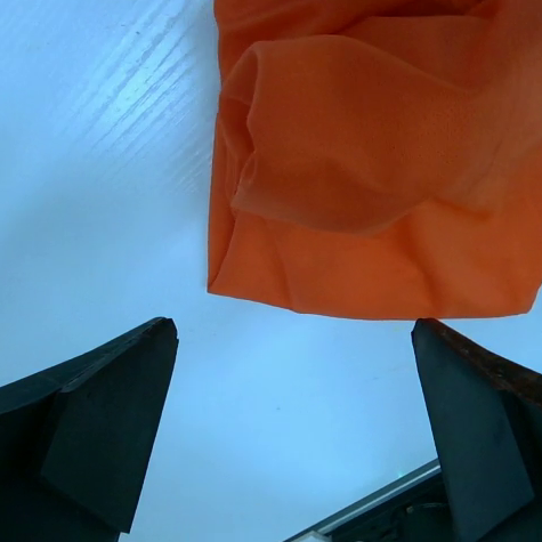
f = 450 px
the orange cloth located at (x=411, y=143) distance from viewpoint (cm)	14.5
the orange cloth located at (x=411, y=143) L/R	right
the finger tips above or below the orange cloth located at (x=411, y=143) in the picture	below
